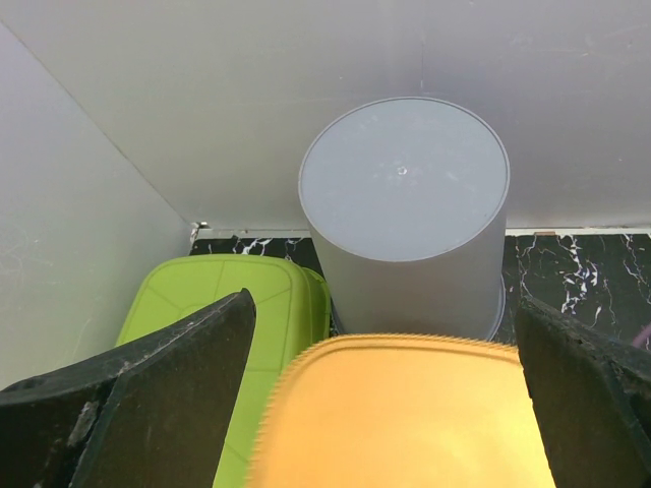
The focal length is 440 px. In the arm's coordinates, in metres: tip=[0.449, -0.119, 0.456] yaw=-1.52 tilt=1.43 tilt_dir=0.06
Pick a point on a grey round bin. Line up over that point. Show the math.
Grey round bin: pixel (404, 180)
Spot straight below the gripper: (407, 411)
Offset right in the image ≈ 0.001 m
Offset up in the image ≈ 0.197 m
Image right, in the arm's axes = (cos(yaw), sin(yaw)) = (cos(-1.52), sin(-1.52)) = (0.051, -0.999)
Image up, in the arm's axes = (-sin(yaw), cos(yaw)) = (0.999, 0.051)
Move = offset right × image right + offset up × image up = 0.001 × (0.051, -0.999) + 0.197 × (0.999, 0.051) = (0.197, 0.009) m
Goal = tip + move = (0.449, -0.119) + (0.197, 0.009) = (0.646, -0.110) m
Length of the move = √(0.197² + 0.009²) = 0.197 m
Lined up before the move (within 0.02 m)? 0.197 ≥ 0.02, so no
